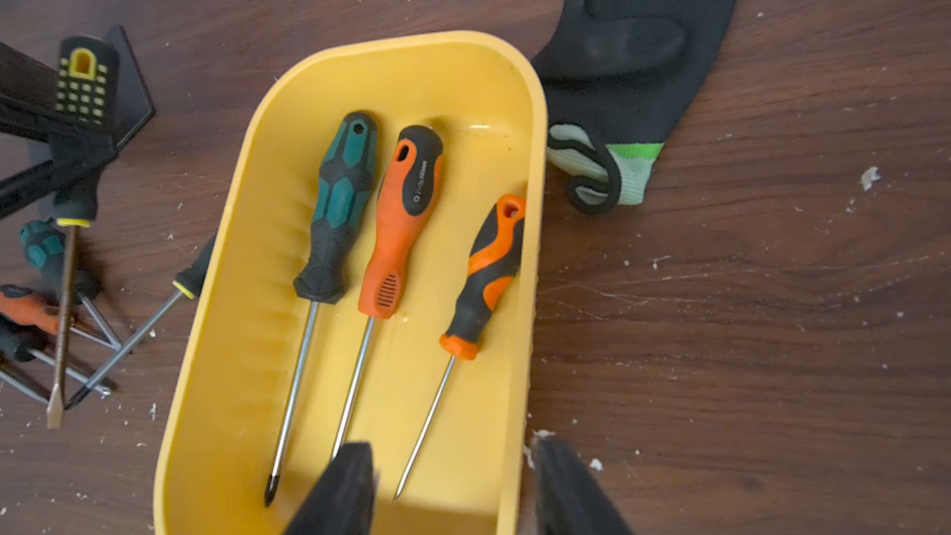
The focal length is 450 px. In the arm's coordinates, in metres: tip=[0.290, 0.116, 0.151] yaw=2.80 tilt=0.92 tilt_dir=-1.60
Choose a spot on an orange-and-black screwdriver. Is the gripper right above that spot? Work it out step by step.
Orange-and-black screwdriver: pixel (406, 199)
Spot straight below the gripper: (529, 450)
Offset right in the image ≈ -0.064 m
Offset up in the image ≈ 0.111 m
Image right, in the arm's axes = (cos(yaw), sin(yaw)) = (cos(2.80), sin(2.80)) = (-0.942, 0.335)
Image up, in the arm's axes = (-sin(yaw), cos(yaw)) = (-0.335, -0.942)
Move = offset right × image right + offset up × image up = -0.064 × (-0.942, 0.335) + 0.111 × (-0.335, -0.942) = (0.023, -0.126) m
Target = tip + move = (0.290, 0.116) + (0.023, -0.126) = (0.313, -0.010) m
Length of the move = √(0.023² + (-0.126)²) = 0.128 m
Lined up (within 0.02 m)? 0.128 ≥ 0.02, so no
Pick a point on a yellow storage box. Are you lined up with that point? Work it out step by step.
Yellow storage box: pixel (450, 81)
Spot straight below the gripper: (529, 450)
Offset right in the image ≈ -0.031 m
Offset up in the image ≈ 0.163 m
Image right, in the arm's axes = (cos(yaw), sin(yaw)) = (cos(2.80), sin(2.80)) = (-0.942, 0.335)
Image up, in the arm's axes = (-sin(yaw), cos(yaw)) = (-0.335, -0.942)
Move = offset right × image right + offset up × image up = -0.031 × (-0.942, 0.335) + 0.163 × (-0.335, -0.942) = (-0.025, -0.164) m
Target = tip + move = (0.290, 0.116) + (-0.025, -0.164) = (0.265, -0.048) m
Length of the move = √((-0.025)² + (-0.164)²) = 0.166 m
Lined up (within 0.02 m)? 0.166 ≥ 0.02, so no
